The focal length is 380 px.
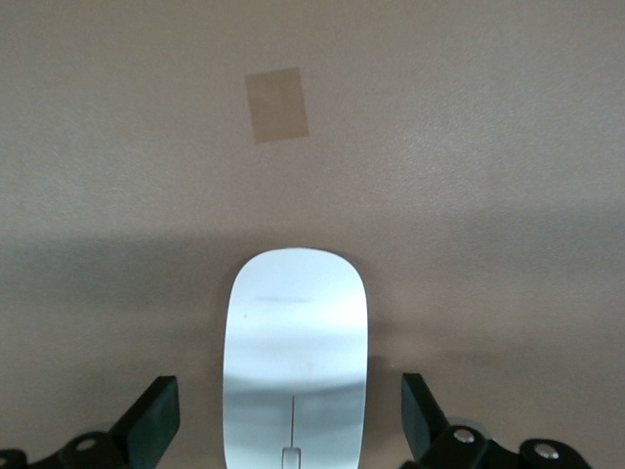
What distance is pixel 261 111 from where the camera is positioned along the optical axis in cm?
16.3

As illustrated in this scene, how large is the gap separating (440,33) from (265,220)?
0.362ft

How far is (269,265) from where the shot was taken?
0.522 ft

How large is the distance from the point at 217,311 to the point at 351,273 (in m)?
0.062

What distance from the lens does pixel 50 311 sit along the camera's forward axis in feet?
0.549

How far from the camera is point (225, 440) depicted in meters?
0.154

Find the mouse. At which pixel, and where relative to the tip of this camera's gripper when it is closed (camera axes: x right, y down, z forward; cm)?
(295, 357), offset (0.2, -1.5, -1.2)

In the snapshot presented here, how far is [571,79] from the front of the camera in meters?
0.163

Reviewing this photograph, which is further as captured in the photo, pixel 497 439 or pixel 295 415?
pixel 497 439

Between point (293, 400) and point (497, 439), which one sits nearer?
point (293, 400)

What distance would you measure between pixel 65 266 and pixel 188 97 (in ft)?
0.302

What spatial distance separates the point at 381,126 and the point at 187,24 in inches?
3.69

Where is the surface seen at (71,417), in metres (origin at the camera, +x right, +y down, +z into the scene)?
(-0.111, 0.081, 0.170)

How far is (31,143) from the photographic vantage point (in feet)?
0.534

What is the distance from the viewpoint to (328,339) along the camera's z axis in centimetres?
15.3

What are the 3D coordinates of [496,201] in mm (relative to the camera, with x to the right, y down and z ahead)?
(80, -16, 166)

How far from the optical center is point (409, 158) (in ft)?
0.539
